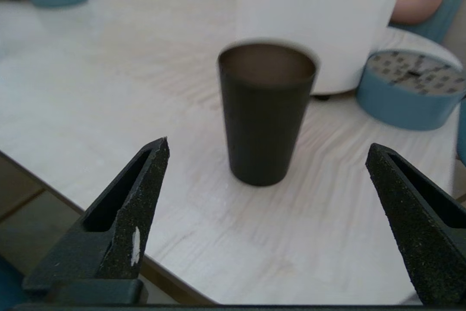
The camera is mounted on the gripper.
Operator: how wide the dark tumbler cup is (centimeters)? No need to be exact. Digits only.
Robot: 7
Operator: Before I go further, how long is the dark tumbler cup (centimeters)? No need to be exact. Digits only.
Robot: 14
